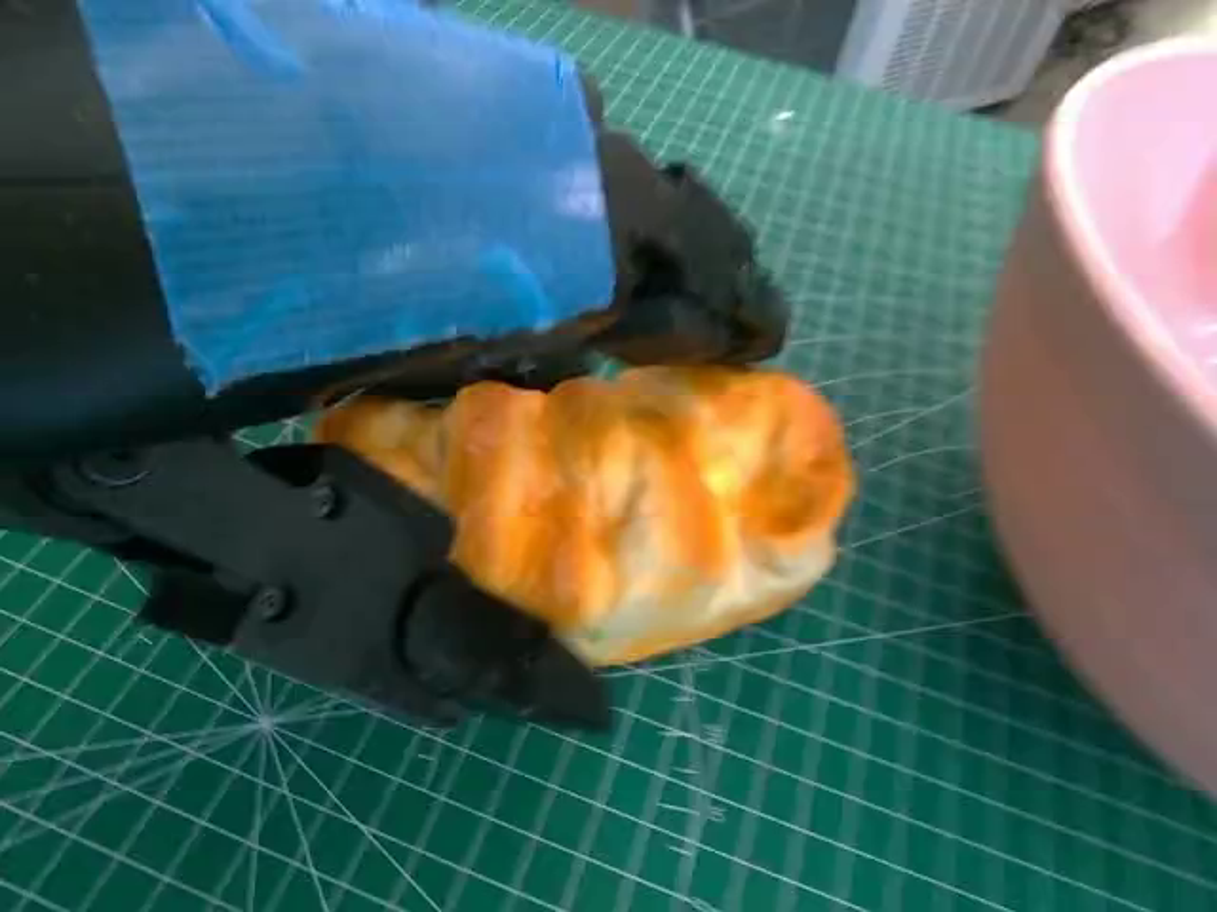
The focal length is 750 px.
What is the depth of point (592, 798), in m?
0.14
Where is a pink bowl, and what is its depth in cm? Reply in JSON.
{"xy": [1100, 350], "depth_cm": 10.3}
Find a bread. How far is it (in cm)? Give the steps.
Location: (653, 508)
Edges: (579, 379), (605, 663)
Apparent size = √((605 - 579)² + (663 - 379)²) = 285 px
True size ≈ 5.9 cm
Depth = focal length × true size / apparent size = 750 × 5.9 / 285 = 15.5 cm
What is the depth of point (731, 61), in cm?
33.4
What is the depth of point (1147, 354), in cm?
9.6
